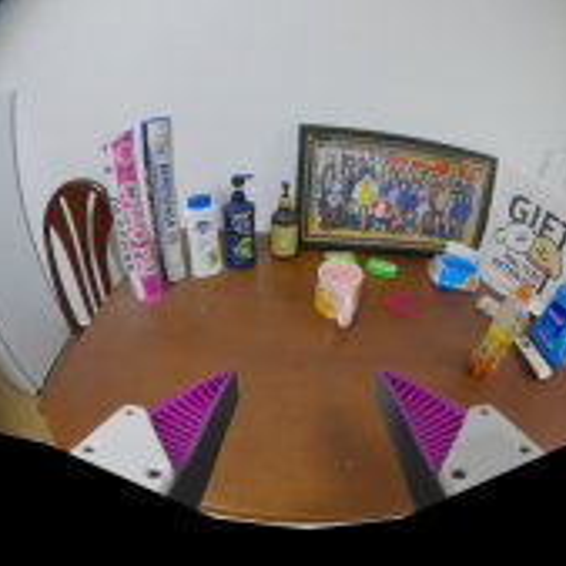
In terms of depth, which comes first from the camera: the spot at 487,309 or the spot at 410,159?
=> spot at 487,309
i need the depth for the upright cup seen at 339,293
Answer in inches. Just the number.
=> 22.4
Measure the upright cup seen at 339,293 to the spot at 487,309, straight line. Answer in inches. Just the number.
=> 16.1
